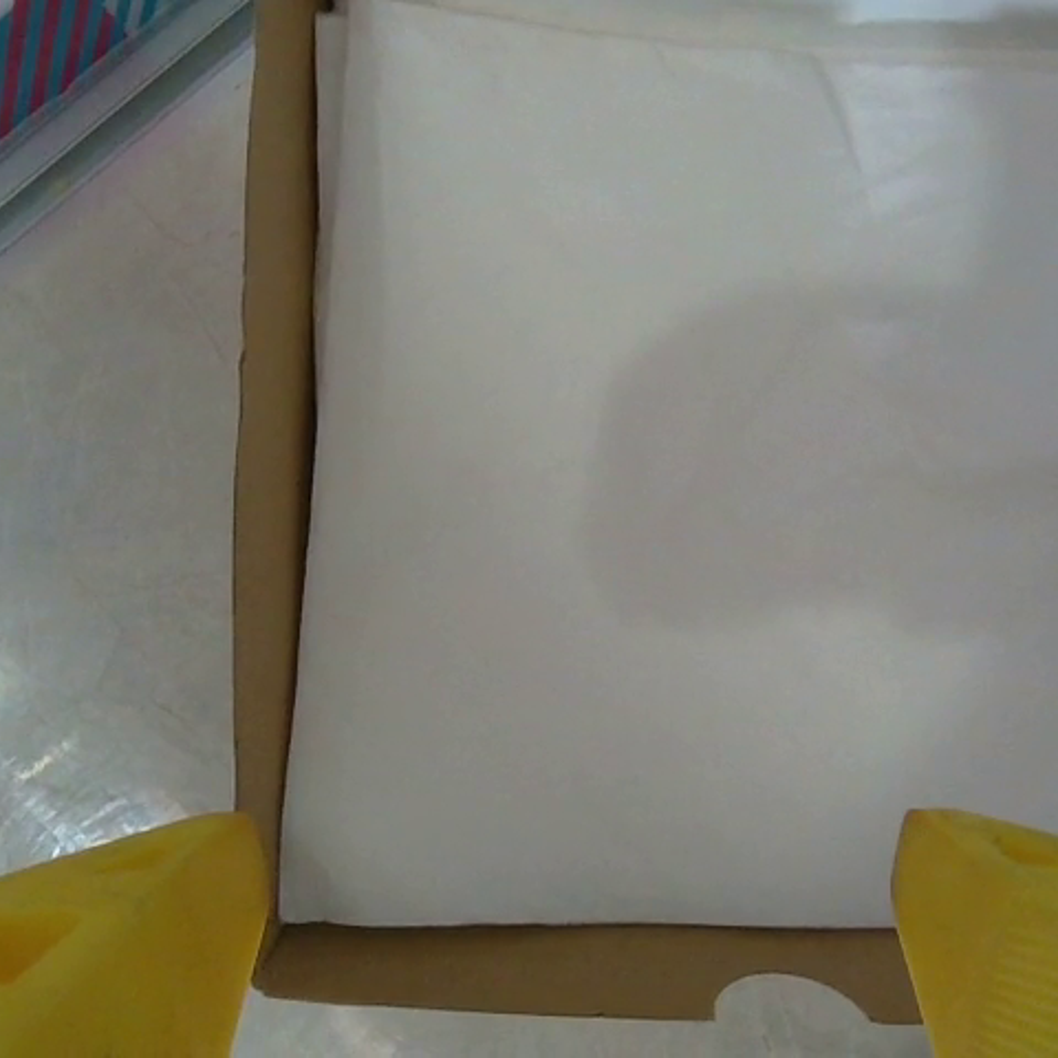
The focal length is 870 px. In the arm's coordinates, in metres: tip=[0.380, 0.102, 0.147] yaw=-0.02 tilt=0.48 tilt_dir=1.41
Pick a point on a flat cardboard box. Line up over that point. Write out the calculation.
Flat cardboard box: at (270, 439)
Spot straight below the gripper: (541, 701)
Error right in the picture ~ -0.054 m
Error up in the picture ~ 0.055 m
Picture right, in the arm's axes = (cos(yaw), sin(yaw)) = (cos(-0.02), sin(-0.02)) = (1.000, -0.020)
Picture up, in the arm's axes = (-sin(yaw), cos(yaw)) = (0.020, 1.000)
Move = error right * picture right + error up * picture up = -0.054 * (1.000, -0.020) + 0.055 * (0.020, 1.000) = (-0.053, 0.056) m
New position = tip + move = (0.380, 0.102) + (-0.053, 0.056) = (0.327, 0.158) m
Distance to move = sqrt((-0.053)**2 + 0.056**2) = 0.077 m
Lined up already (within 0.02 m)? 0.077 >= 0.02, so no
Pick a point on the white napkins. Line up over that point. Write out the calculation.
White napkins: at (759, 488)
Spot straight below the gripper: (541, 701)
Error right in the picture ~ 0.049 m
Error up in the picture ~ 0.046 m
Picture right, in the arm's axes = (cos(yaw), sin(yaw)) = (cos(-0.02), sin(-0.02)) = (1.000, -0.020)
Picture up, in the arm's axes = (-sin(yaw), cos(yaw)) = (0.020, 1.000)
Move = error right * picture right + error up * picture up = 0.049 * (1.000, -0.020) + 0.046 * (0.020, 1.000) = (0.050, 0.045) m
New position = tip + move = (0.380, 0.102) + (0.050, 0.045) = (0.430, 0.147) m
Distance to move = sqrt(0.050**2 + 0.045**2) = 0.067 m
Lined up already (within 0.02 m)? 0.067 >= 0.02, so no
